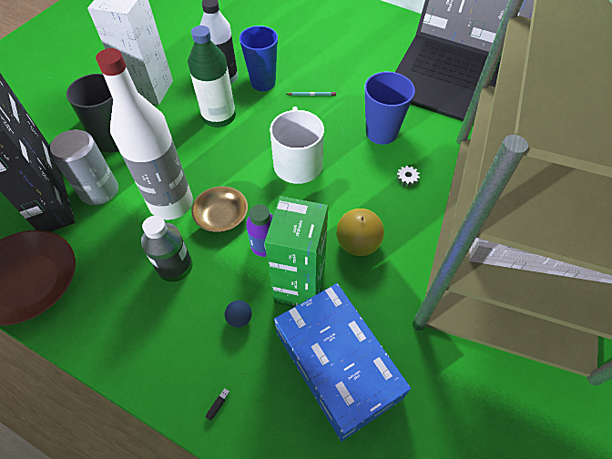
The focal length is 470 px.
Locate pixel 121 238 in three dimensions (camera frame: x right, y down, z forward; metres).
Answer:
(-0.304, 0.014, 0.796)

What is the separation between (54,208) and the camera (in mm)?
766

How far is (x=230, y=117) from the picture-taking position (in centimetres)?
92.7

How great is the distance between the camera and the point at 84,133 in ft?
2.482

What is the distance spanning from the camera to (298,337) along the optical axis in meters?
0.638

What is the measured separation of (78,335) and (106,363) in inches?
2.54

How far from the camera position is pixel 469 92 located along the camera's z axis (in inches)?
38.00

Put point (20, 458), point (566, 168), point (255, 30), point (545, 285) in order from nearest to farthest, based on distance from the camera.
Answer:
point (566, 168), point (545, 285), point (255, 30), point (20, 458)

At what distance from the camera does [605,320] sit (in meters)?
0.563

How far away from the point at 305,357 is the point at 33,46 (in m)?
0.932

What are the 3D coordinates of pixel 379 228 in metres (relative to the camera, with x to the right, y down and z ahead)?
(0.115, -0.002, 0.731)

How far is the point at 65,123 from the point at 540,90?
861 mm

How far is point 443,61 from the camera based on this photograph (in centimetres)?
101.6

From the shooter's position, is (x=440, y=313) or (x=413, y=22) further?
(x=413, y=22)

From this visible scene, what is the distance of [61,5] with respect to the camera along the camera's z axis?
1.143 m

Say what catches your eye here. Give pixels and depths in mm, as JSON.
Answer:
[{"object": "cup", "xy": [260, 58], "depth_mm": 906}, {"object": "plug", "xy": [217, 404], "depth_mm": 641}, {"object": "can", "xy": [84, 167], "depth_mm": 750}, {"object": "bottle", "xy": [210, 79], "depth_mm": 833}]

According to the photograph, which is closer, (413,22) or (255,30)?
(255,30)

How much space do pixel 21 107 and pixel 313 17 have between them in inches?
26.07
